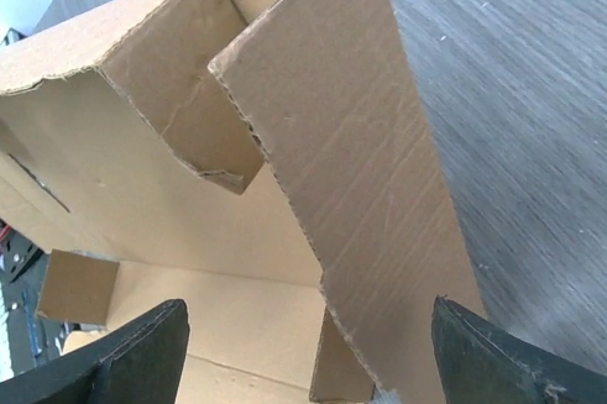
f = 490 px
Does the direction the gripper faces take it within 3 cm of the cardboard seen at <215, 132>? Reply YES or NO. NO.
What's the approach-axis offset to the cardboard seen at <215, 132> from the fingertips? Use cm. Approx. 4.5 cm.
